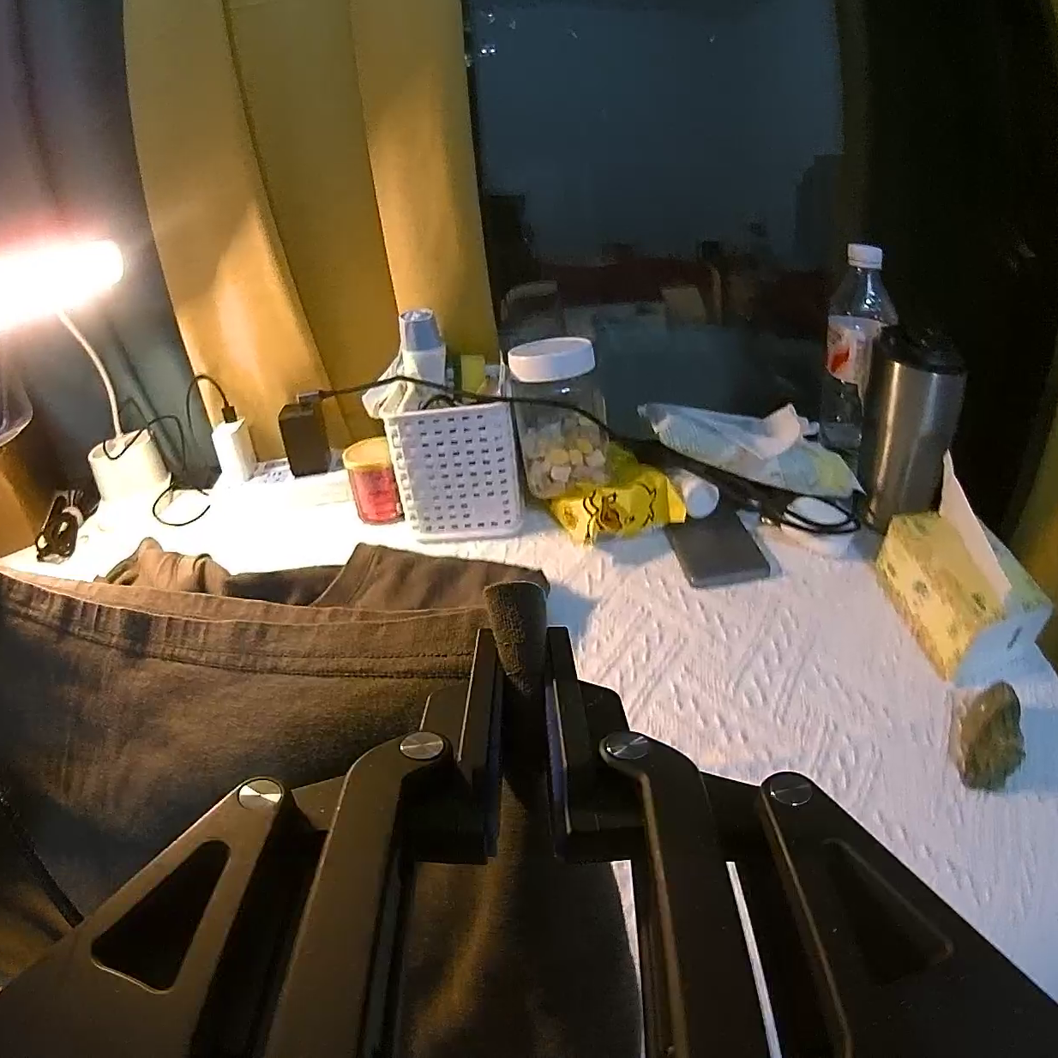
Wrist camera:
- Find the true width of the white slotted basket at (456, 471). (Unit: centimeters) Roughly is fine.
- My estimate is 9 centimeters.
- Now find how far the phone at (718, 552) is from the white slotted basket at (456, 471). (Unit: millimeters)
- My estimate is 206 millimeters.
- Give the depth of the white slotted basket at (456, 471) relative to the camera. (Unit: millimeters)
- 397 millimeters or so.
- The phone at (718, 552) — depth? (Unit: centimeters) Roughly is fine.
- 37 centimeters from the camera.
